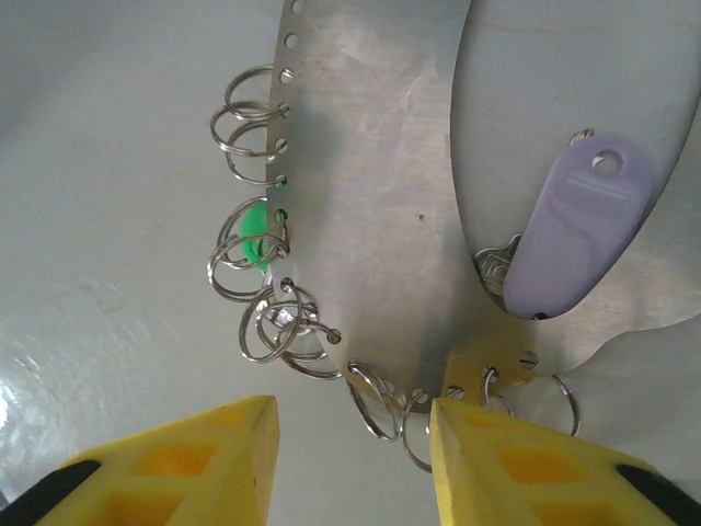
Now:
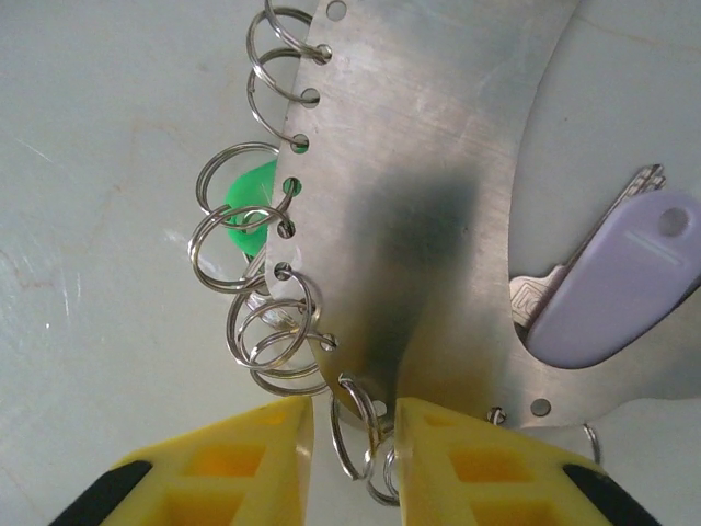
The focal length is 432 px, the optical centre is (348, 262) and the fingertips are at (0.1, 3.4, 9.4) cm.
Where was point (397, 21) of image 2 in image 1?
[331, 69]
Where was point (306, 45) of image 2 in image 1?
[268, 111]
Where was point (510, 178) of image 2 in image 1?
[448, 165]
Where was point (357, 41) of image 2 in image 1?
[306, 93]
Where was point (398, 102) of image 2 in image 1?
[345, 130]
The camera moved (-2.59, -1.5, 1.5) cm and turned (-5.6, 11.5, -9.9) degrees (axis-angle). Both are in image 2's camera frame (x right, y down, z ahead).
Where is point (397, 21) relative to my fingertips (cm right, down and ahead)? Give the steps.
Match in image 1: (331, 69)
Lens distortion: small
Without the rotation = (331, 69) rotated by (5.6, -11.5, 9.9) degrees = (280, 3)
Disparity in x = 280 − 397 = -117 px
Pixels from centre = 280 − 348 = -68 px
Depth = (focal length × move right − pixels from centre × move ahead) ÷ disparity = (432 × (-2.59) − (-68) × 1.5) ÷ (-117) = (-1118.88 − (-102)) ÷ (-117) = -1016.88 ÷ (-117) = 8.7 cm
Right of the camera = (x − centre x) × depth ÷ focal length = (397 − 348) × 8.7 ÷ 432 = 1.0 cm
Down from the camera = (y − centre y) × depth ÷ focal length = (21 − 262) × 8.7 ÷ 432 = -4.9 cm
Offset = (right, down, depth) − fingertips = (1.0, -4.9, 8.7) − (0.1, 3.4, 9.4) = (0.9, -8.3, -0.7) cm
Would closing now pinch that exact spot? no
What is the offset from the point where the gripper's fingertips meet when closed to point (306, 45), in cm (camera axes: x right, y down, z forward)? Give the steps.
Match in image 1: (268, 111)
Lens distortion: small
Without the rotation = (268, 111) rotated by (5.6, -11.5, 9.9) degrees = (203, 31)
Disparity in x = 203 − 306 = -103 px
Pixels from centre = 203 − 348 = -145 px
Depth = (focal length × move right − pixels from centre × move ahead) ÷ disparity = (432 × (-2.59) − (-145) × 1.5) ÷ (-103) = (-1118.88 − (-217.5)) ÷ (-103) = -901.38 ÷ (-103) = 8.8 cm
Right of the camera = (x − centre x) × depth ÷ focal length = (306 − 348) × 8.8 ÷ 432 = -0.9 cm
Down from the camera = (y − centre y) × depth ÷ focal length = (45 − 262) × 8.8 ÷ 432 = -4.4 cm
Offset = (right, down, depth) − fingertips = (-0.9, -4.4, 8.8) − (0.1, 3.4, 9.4) = (-1.0, -7.8, -0.6) cm
Would closing now pinch that exact spot? no
